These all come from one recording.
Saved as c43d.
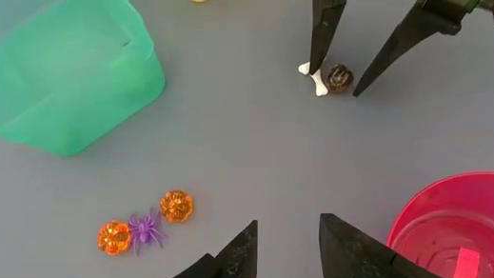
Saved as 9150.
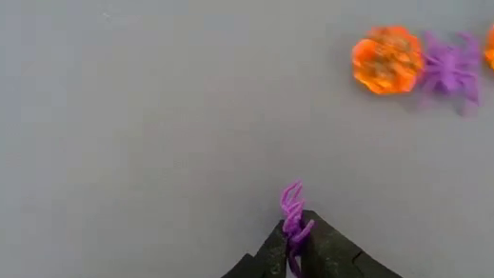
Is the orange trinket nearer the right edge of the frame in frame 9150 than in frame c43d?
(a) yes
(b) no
(a) yes
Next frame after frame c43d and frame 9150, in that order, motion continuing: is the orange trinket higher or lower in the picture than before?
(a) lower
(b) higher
(b) higher
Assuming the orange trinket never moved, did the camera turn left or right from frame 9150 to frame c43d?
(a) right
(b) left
(a) right
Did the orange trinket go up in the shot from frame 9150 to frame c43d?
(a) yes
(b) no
(b) no
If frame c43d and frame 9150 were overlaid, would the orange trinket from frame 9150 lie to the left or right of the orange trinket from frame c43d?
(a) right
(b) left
(a) right
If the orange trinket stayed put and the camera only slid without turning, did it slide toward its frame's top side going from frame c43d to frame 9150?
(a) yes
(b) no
(b) no
